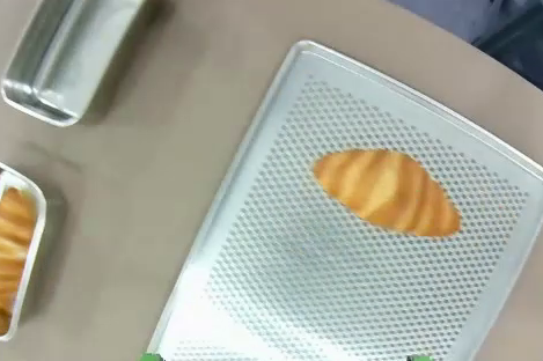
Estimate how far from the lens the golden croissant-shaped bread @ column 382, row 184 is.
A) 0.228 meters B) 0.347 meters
B
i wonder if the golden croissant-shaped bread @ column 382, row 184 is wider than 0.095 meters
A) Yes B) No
B
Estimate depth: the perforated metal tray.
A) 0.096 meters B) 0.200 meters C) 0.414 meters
C
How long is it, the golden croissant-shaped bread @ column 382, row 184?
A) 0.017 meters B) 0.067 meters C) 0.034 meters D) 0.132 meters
D
